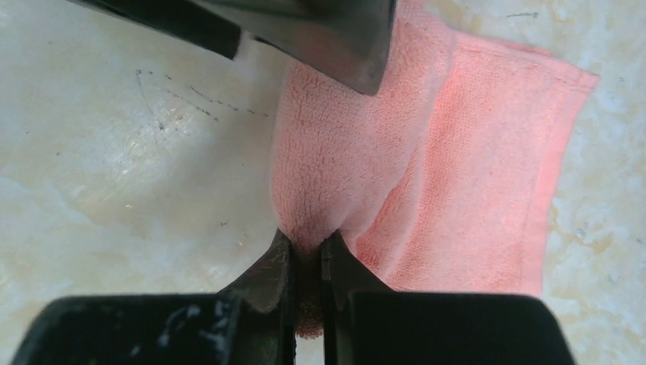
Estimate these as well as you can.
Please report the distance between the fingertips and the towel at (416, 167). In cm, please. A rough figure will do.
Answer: about 5 centimetres
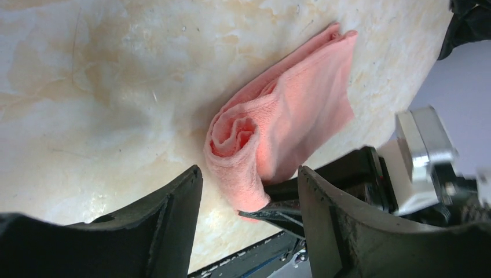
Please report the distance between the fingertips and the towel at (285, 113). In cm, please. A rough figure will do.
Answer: about 9 centimetres
